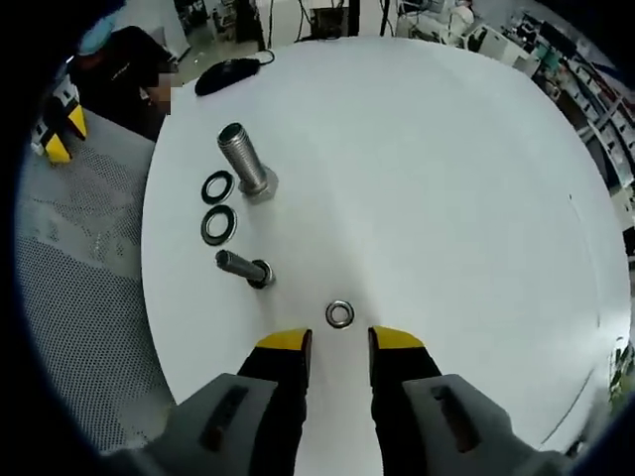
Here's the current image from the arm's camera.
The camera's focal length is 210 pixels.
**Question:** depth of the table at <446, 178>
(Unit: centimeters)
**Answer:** Approximately 16.6 centimeters.

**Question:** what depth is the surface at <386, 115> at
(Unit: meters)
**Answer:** Approximately 0.192 meters.

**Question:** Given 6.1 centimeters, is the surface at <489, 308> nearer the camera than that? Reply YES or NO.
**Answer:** NO.

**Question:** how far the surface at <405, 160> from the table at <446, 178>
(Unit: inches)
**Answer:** Approximately 1.7 inches.

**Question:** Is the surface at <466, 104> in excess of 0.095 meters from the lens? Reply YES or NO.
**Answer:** YES.

